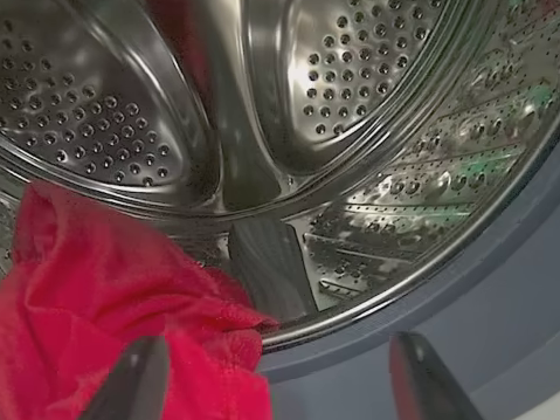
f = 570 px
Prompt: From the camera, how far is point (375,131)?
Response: Roughly 0.53 m from the viewpoint.

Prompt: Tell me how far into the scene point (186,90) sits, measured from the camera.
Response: Somewhere near 0.51 m.

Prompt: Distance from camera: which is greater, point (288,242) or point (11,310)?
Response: I'd go with point (288,242).

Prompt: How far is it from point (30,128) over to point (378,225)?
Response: My estimate is 0.31 m.

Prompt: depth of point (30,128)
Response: Roughly 0.51 m.

